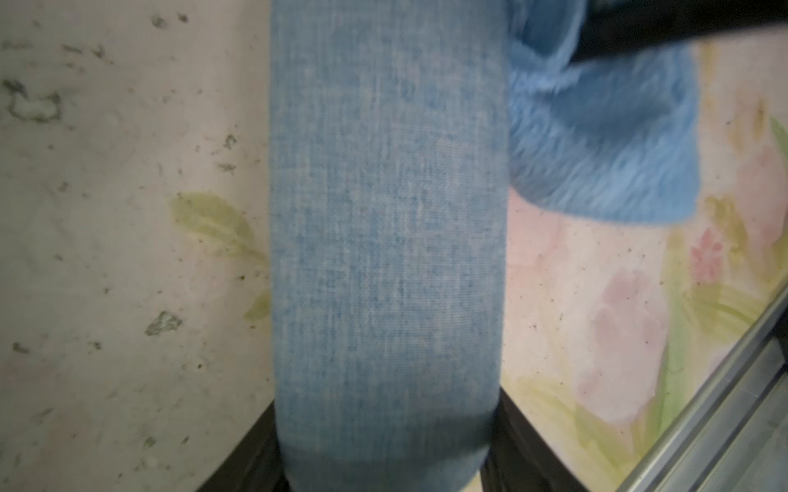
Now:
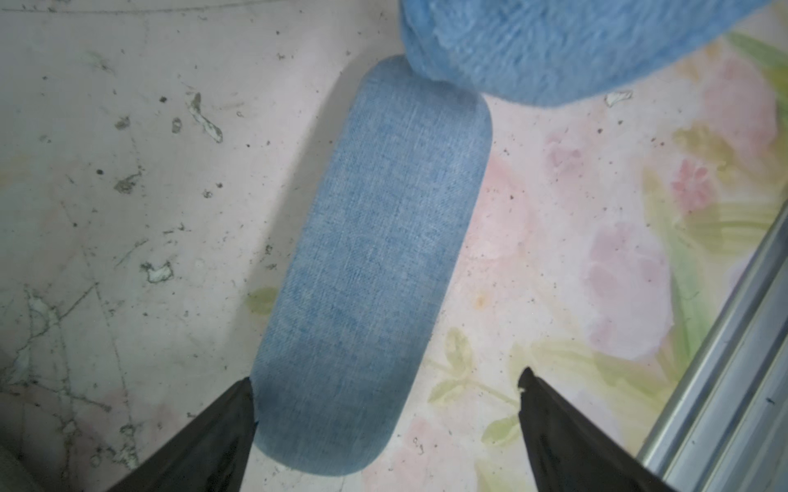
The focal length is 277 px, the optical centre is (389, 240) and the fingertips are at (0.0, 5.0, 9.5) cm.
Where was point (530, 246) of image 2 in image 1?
[550, 263]
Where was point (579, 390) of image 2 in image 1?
[552, 443]
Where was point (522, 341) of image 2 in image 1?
[510, 370]
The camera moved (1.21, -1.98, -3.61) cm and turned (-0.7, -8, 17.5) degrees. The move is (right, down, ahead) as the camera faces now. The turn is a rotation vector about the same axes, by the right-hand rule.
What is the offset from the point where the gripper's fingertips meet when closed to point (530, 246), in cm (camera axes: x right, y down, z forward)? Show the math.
In image 1: (550, 263)
Lens distortion: small
Corrected for the turn = (550, 263) rotated by (0.7, 8, -17.5) degrees = (605, 201)
Shift in x = 605 - 530 = 75 px
Pixels from centre = 605 - 389 = 216 px
Depth = (focal length * move right - pixels from centre * move ahead) / shift = (277 * 1.21 - 216 * (-3.61)) / 75 = (335.17 - (-779.76)) / 75 = 1114.93 / 75 = 14.9 cm
Right of the camera = (x - centre x) * depth / focal length = (530 - 389) * 14.9 / 277 = 7.6 cm
Down from the camera = (y - centre y) * depth / focal length = (246 - 240) * 14.9 / 277 = 0.3 cm
From the fingertips = (right, down, depth) - fingertips = (7.6, 0.3, 14.9) - (0.0, 5.0, 9.5) = (7.6, -4.7, 5.4) cm
Would the fingertips close on that exact spot? no
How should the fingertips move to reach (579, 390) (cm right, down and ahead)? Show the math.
In image 1: (552, 443)
Lens distortion: small
Corrected for the turn = (552, 443) rotated by (0.7, 8, -17.5) degrees = (669, 390)
Shift in x = 669 - 579 = 90 px
Pixels from centre = 669 - 389 = 280 px
Depth = (focal length * move right - pixels from centre * move ahead) / shift = (277 * 1.21 - 280 * (-3.61)) / 90 = (335.17 - (-1010.8)) / 90 = 1345.97 / 90 = 15.0 cm
Right of the camera ≈ 10.4 cm
Down from the camera ≈ 7.7 cm
From the fingertips = (right, down, depth) - fingertips = (10.4, 7.7, 15.0) - (0.0, 5.0, 9.5) = (10.4, 2.7, 5.5) cm
Would the fingertips close on that exact spot? no
